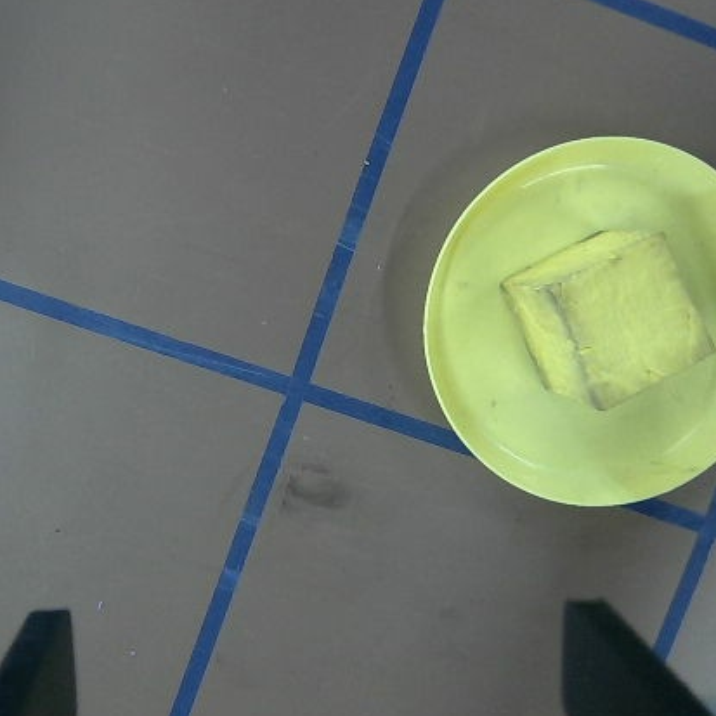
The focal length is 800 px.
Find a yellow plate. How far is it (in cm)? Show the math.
Position in the image: (569, 453)
Edges: (604, 137), (604, 503)
Size in the image = 503 - 137 = 366 px
True size ≈ 18.4 cm
Distance = focal length * true size / size in the image = 800 * 18.4 / 366 = 40.2 cm
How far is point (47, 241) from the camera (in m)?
0.399
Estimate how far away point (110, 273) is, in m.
0.402
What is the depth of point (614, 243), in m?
0.371
